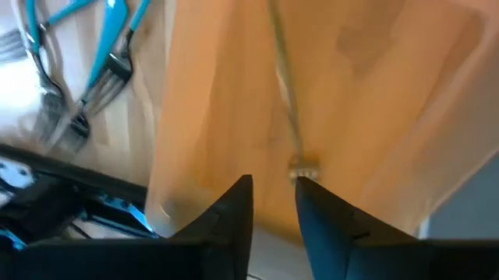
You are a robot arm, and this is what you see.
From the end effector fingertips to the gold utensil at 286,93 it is 114mm.
